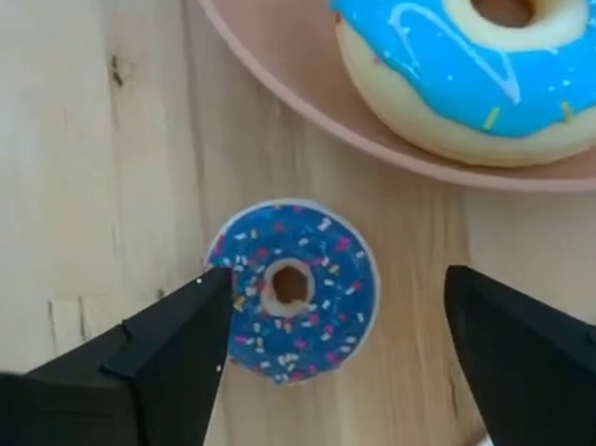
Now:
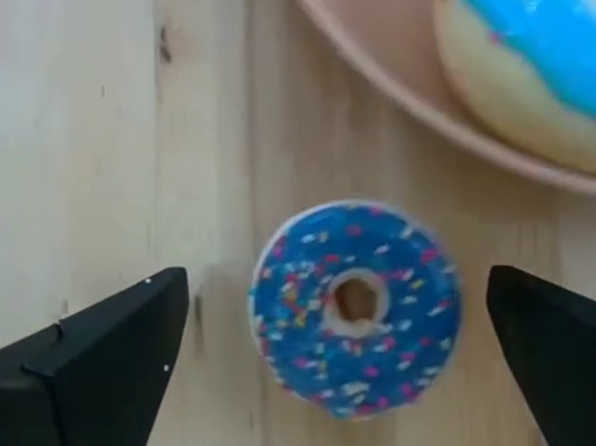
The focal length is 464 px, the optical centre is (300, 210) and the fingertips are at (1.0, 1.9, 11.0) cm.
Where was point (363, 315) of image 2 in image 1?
[298, 296]
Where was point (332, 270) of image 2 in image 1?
[263, 261]
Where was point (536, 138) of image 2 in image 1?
[423, 139]
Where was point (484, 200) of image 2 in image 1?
[398, 190]
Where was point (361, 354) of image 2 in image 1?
[290, 330]
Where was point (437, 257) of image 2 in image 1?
[350, 244]
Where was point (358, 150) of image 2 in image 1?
[289, 150]
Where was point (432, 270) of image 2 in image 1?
[346, 256]
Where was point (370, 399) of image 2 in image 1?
[299, 367]
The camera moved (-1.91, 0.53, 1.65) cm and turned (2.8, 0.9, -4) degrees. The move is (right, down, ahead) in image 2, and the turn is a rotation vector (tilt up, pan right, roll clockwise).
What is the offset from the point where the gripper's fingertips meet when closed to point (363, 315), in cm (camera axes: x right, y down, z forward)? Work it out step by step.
Match in image 1: (298, 296)
Lens distortion: small
With the camera's turn undone = (298, 296) rotated by (-2.8, -0.9, 4) degrees = (284, 319)
Shift in x = 284 − 363 = -79 px
Pixels from centre = 284 − 300 = -16 px
Depth = (focal length × move right − pixels from centre × move ahead) / shift = (464 × (-1.91) − (-16) × 1.65) / (-79) = (-886.24 − (-26.4)) / (-79) = -859.84 / (-79) = 10.9 cm
Right of the camera = (x − centre x) × depth / focal length = (363 − 300) × 10.9 / 464 = 1.5 cm
Down from the camera = (y − centre y) × depth / focal length = (315 − 210) × 10.9 / 464 = 2.5 cm
Offset = (right, down, depth) − fingertips = (1.5, 2.5, 10.9) − (1.0, 1.9, 11.0) = (0.5, 0.6, -0.1) cm
Between the fingers? yes
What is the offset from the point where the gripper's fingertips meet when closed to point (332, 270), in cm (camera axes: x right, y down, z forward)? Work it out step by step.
Match in image 1: (263, 261)
Lens distortion: small
With the camera's turn undone = (263, 261) rotated by (-2.8, -0.9, 4) degrees = (251, 281)
Shift in x = 251 − 332 = -81 px
Pixels from centre = 251 − 300 = -49 px
Depth = (focal length × move right − pixels from centre × move ahead) / shift = (464 × (-1.91) − (-49) × 1.65) / (-81) = (-886.24 − (-80.85)) / (-81) = -805.39 / (-81) = 9.9 cm
Right of the camera = (x − centre x) × depth / focal length = (332 − 300) × 9.9 / 464 = 0.7 cm
Down from the camera = (y − centre y) × depth / focal length = (270 − 210) × 9.9 / 464 = 1.3 cm
Offset = (right, down, depth) − fingertips = (0.7, 1.3, 9.9) − (1.0, 1.9, 11.0) = (-0.3, -0.6, -1.1) cm
Between the fingers? yes
